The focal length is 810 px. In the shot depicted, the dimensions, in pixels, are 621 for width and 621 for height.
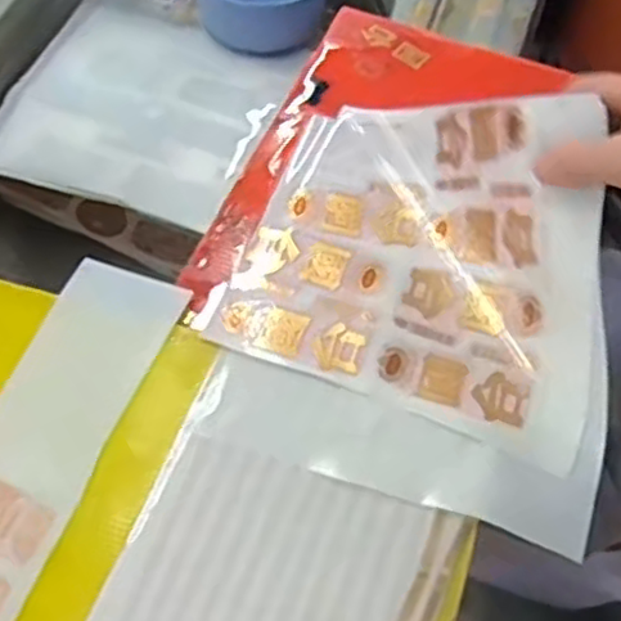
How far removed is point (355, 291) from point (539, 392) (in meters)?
0.12

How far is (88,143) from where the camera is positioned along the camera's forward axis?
62.9 centimetres

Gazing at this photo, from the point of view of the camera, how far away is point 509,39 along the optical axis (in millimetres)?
627

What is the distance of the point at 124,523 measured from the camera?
427 millimetres

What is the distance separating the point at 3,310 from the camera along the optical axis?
49.3 cm

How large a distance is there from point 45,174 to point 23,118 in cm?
6.6

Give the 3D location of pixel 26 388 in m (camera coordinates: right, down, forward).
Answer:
(-0.161, 0.045, 0.466)

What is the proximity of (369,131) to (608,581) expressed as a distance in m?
0.58

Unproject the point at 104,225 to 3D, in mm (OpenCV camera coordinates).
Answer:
(-164, -68, 658)

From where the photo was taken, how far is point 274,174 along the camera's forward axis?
0.54 m

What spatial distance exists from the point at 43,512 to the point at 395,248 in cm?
25.6

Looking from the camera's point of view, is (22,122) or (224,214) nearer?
(224,214)

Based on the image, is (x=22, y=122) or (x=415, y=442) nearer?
(x=415, y=442)

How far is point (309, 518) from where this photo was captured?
42.0 cm

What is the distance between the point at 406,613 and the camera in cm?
39.6

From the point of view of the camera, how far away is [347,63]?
0.60 metres

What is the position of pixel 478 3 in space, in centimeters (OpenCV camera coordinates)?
(13.5, -24.6, 65.1)

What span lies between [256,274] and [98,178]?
0.604 feet

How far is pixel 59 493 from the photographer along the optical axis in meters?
0.43

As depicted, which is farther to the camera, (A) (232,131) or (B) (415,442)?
(A) (232,131)

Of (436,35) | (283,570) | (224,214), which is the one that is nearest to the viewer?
(283,570)

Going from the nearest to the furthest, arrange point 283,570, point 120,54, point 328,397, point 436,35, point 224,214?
point 283,570, point 328,397, point 224,214, point 436,35, point 120,54

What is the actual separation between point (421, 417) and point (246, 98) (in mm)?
324
